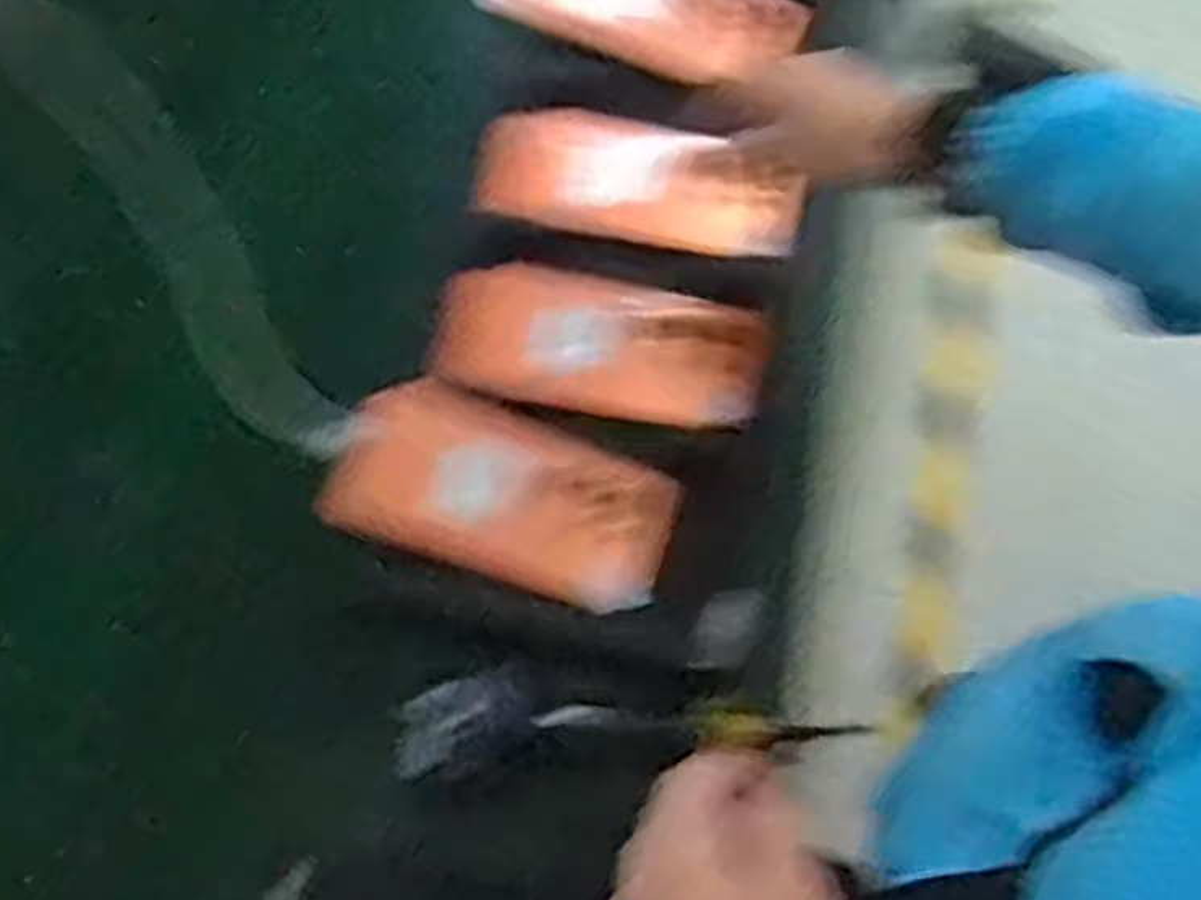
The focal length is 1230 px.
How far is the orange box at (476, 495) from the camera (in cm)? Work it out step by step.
Edge pixels: (343, 441), (667, 550)
Real span ≈ 19.2 cm
Span in the image = √((667 − 343)² + (550 − 441)²) = 342 px
Distance from the camera = focal length × real span / span in the image = 1230 × 19.2 / 342 = 69.1 cm
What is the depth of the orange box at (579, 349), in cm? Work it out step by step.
Edge pixels: (437, 314), (763, 379)
Real span ≈ 20.0 cm
Span in the image = √((763 − 437)² + (379 − 314)²) = 332 px
Distance from the camera = focal length × real span / span in the image = 1230 × 20.0 / 332 = 74.1 cm
